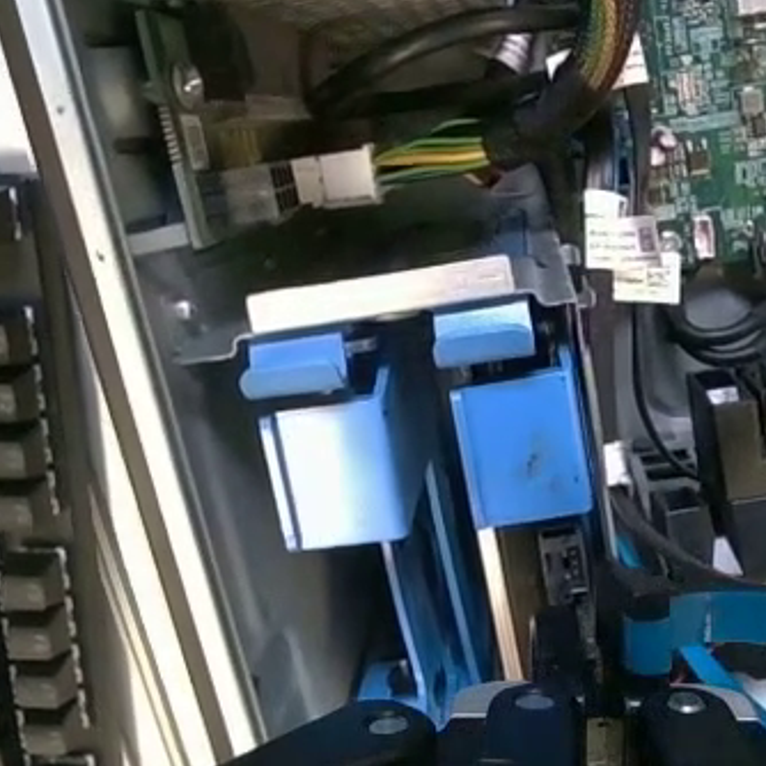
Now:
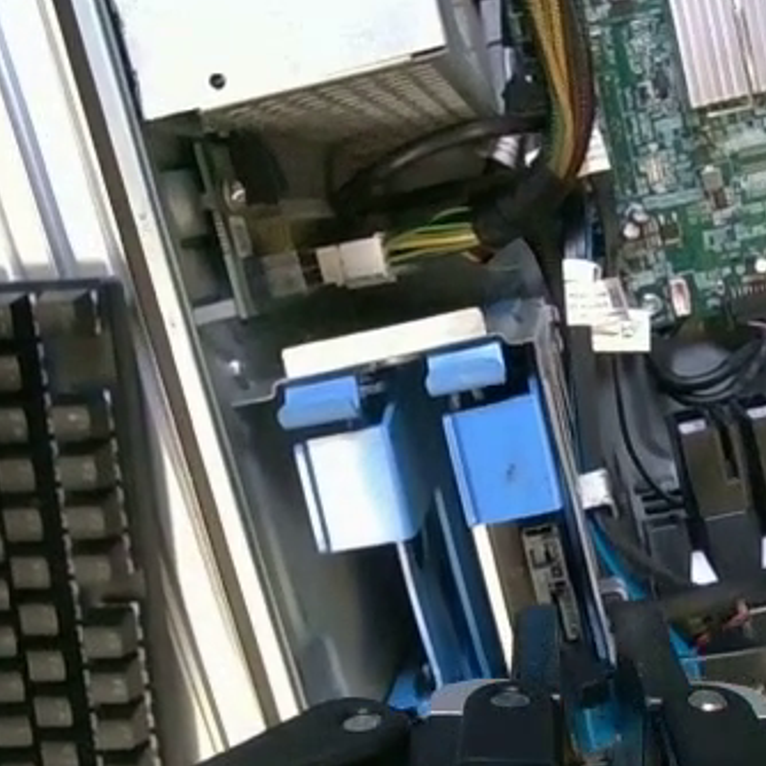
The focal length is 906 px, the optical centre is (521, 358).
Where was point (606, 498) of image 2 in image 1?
[623, 476]
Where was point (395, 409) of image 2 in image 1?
[389, 376]
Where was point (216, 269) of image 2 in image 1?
[161, 182]
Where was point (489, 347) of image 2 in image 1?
[514, 307]
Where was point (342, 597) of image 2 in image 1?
[307, 584]
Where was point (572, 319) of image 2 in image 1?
[592, 262]
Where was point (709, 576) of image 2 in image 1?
[733, 567]
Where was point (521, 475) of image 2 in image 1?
[545, 469]
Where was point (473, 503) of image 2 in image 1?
[481, 497]
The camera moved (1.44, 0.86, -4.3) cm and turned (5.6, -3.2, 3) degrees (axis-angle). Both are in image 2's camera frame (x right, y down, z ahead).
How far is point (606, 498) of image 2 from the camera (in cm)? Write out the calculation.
In image 1: (623, 476)
Lens distortion: small
Corrected for the turn = (623, 476) rotated by (-5.6, 3.2, -3) degrees = (685, 562)
Shift in x = 685 - 606 = 79 px
Pixels from centre = 685 - 521 = 164 px
Depth = (focal length * move right - pixels from centre * move ahead) / shift = (906 * 1.44 - 164 * (-4.3)) / 79 = (1304.64 - (-705.2)) / 79 = 2009.84 / 79 = 25.4 cm
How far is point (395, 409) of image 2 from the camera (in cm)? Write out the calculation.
In image 1: (389, 376)
Lens distortion: small
Corrected for the turn = (389, 376) rotated by (-5.6, 3.2, -3) degrees = (443, 470)
Shift in y = 470 - 409 = 61 px
Pixels from centre = 470 - 358 = 112 px
Depth = (focal length * move down - pixels from centre * move ahead) / shift = (906 * 0.86 - 112 * (-4.3)) / 61 = (779.16 - (-481.6)) / 61 = 1260.76 / 61 = 20.7 cm
